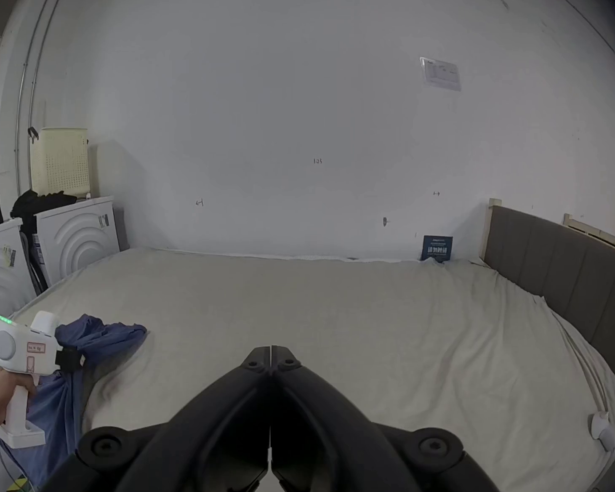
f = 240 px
pixel column 379, row 360 depth estimate	19.3 inches
true distance pixel column 421, row 382 to pixel column 380, row 131	41.4 inches
pixel column 234, row 117 distance from lens	42.6 inches
distant one of pixel column 380, row 131, pixel column 384, row 348	Pixel column 380, row 131
sensor-to-pixel column 223, row 195 distance	47.2 inches
depth at pixel column 421, row 382	16.4 inches
est. distance pixel column 223, row 195 to pixel column 234, row 117	16.6 inches
